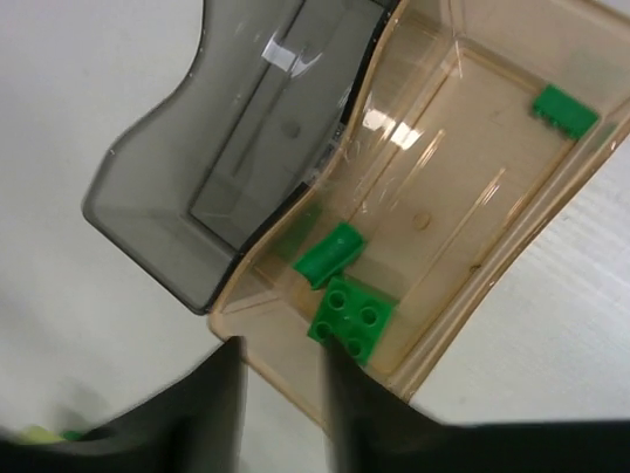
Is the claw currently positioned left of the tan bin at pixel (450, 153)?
yep
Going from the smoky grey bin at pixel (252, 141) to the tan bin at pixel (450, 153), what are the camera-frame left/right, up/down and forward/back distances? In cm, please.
9.1 cm right, 1.7 cm down, 3.6 cm back
